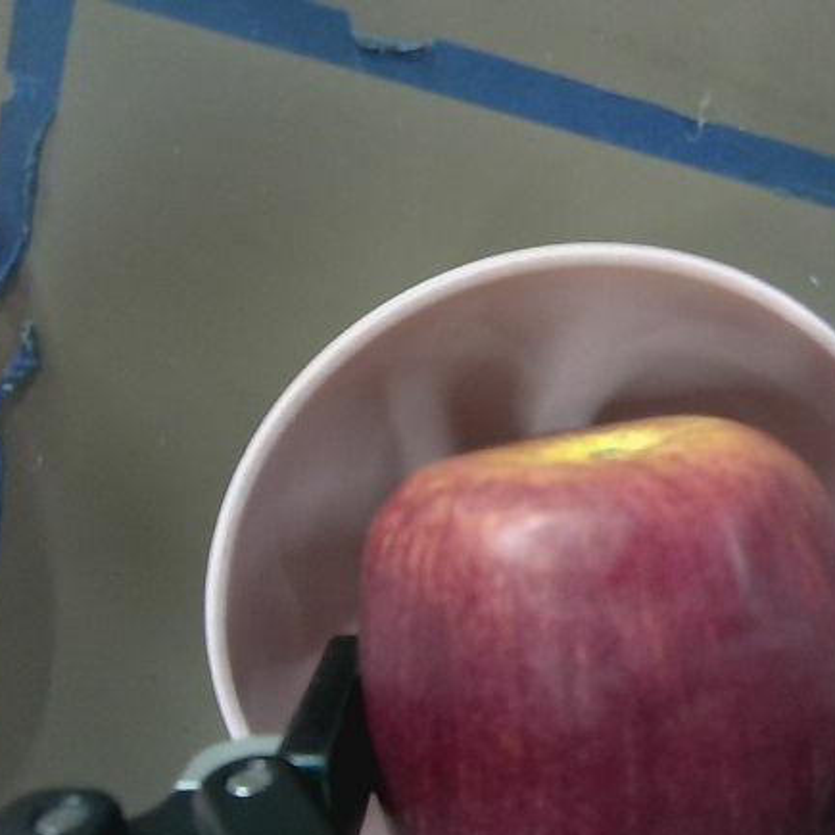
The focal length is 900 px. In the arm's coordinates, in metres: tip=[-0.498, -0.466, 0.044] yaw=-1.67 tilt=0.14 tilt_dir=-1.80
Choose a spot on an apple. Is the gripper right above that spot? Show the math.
Apple: at (611, 644)
Going straight down, the gripper lands at: (604, 675)
Error right in the picture ~ -0.006 m
Error up in the picture ~ 0.021 m
Picture right, in the arm's axes = (cos(yaw), sin(yaw)) = (cos(-1.67), sin(-1.67)) = (-0.099, -0.995)
Picture up, in the arm's axes = (-sin(yaw), cos(yaw)) = (0.995, -0.099)
Move = error right * picture right + error up * picture up = -0.006 * (-0.099, -0.995) + 0.021 * (0.995, -0.099) = (0.021, 0.004) m
New position = tip + move = (-0.498, -0.466) + (0.021, 0.004) = (-0.477, -0.462) m
Length of the move = sqrt(0.021**2 + 0.004**2) = 0.021 m
Lined up (within 0.02 m)? 0.021 >= 0.02, so no
